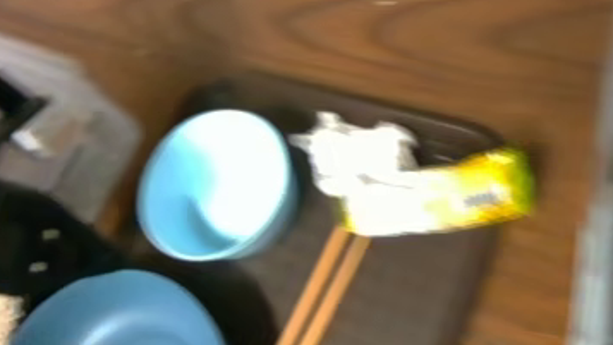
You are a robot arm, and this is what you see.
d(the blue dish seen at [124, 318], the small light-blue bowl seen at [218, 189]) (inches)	4.9
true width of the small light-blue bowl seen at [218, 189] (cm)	12.4
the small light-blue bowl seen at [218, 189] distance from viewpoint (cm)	46.9
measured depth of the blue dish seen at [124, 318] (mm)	439
